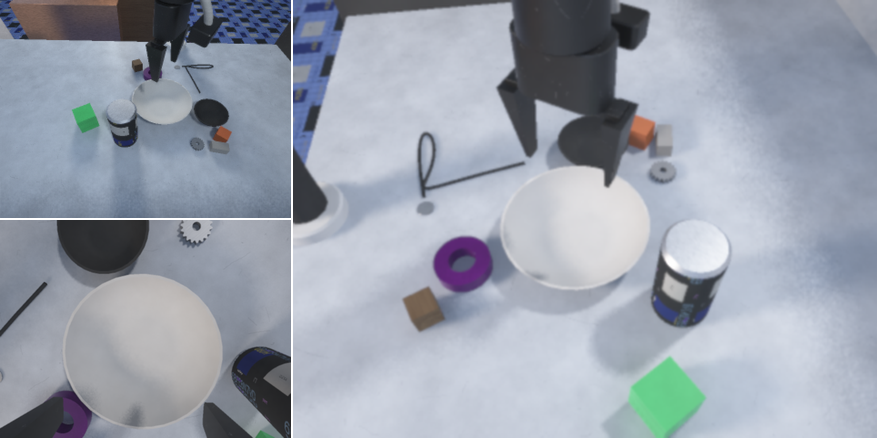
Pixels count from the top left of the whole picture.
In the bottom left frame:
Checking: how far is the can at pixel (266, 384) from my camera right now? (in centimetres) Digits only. 18.0
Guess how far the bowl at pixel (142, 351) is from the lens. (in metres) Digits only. 0.253
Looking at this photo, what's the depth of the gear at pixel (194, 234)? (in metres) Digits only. 0.226
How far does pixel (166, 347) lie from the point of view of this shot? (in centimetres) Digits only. 25.1
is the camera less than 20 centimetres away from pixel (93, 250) no
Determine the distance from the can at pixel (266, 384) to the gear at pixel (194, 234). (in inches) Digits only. 6.8
